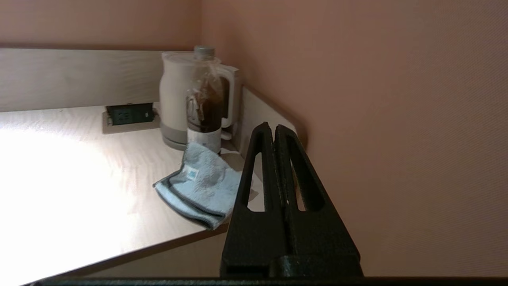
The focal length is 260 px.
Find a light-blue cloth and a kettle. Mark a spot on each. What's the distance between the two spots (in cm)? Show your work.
Light-blue cloth: at (198, 190), depth ~ 41.3 cm
Kettle: at (177, 60), depth ~ 50.7 cm
Offset across the image ~ 24.9 cm
Depth offset = 50.7 - 41.3 = 9.4 cm
Total distance = sqrt(offset across the image**2 + depth offset**2) = sqrt(24.9**2 + 9.4**2) = 26.6 cm
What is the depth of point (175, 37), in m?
0.740
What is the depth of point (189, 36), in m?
0.753
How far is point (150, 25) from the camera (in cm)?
69.5
